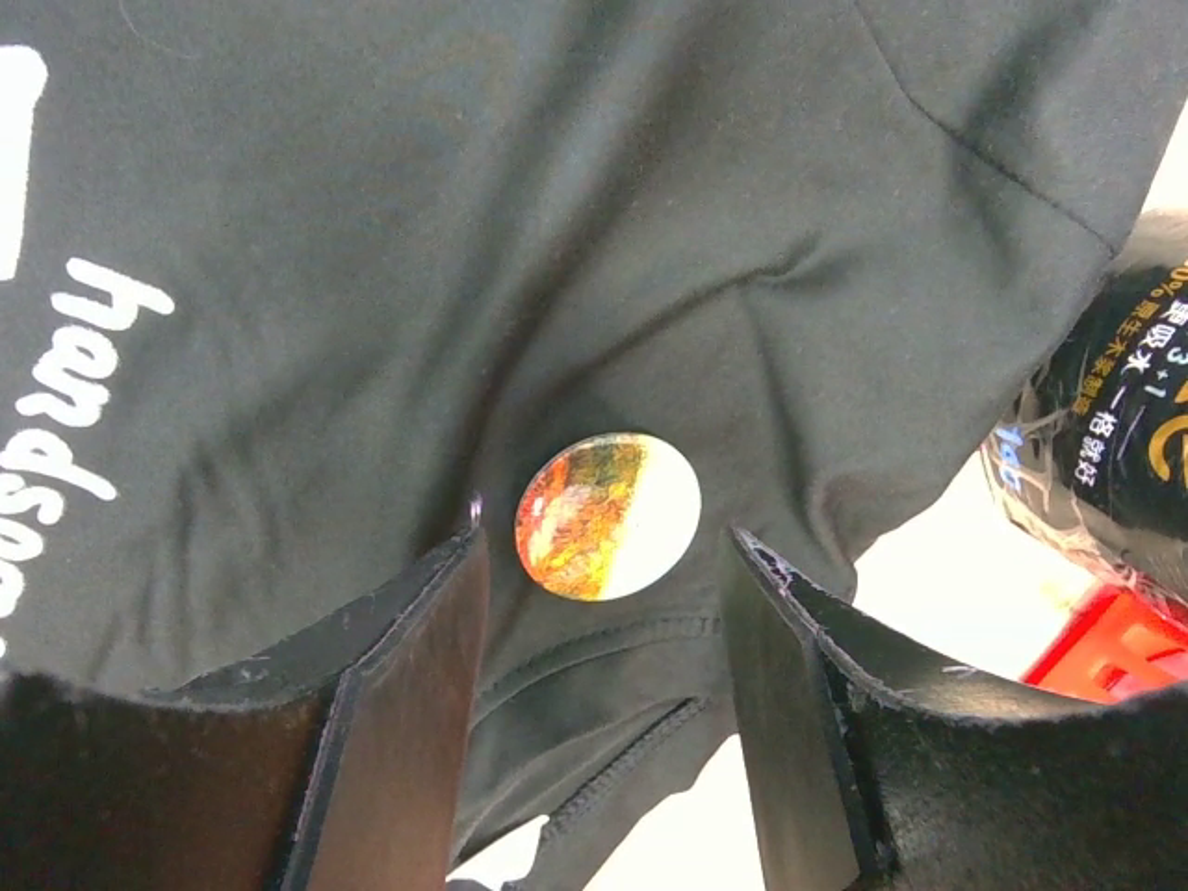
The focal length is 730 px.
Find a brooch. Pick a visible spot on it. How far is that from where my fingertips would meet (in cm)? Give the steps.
Where the fingertips would meet: pixel (602, 545), depth ≈ 14.9 cm
Brooch: pixel (607, 516), depth ≈ 16.5 cm
Forward = object depth - fingertip depth = 16.5 - 14.9 = 1.6 cm
Right of the fingertips ≈ 0.1 cm
Down from the fingertips ≈ -0.4 cm
Straight-line distance = √(forward² + right² + down²) = √(1.6² + 0.1² + (-0.4)²) = 1.7 cm
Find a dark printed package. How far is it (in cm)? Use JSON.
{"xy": [1114, 429], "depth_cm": 15.8}
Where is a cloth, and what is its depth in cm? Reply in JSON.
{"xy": [557, 242], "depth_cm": 13.9}
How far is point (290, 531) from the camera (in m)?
0.148
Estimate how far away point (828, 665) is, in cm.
8.0
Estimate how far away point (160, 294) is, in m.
0.124
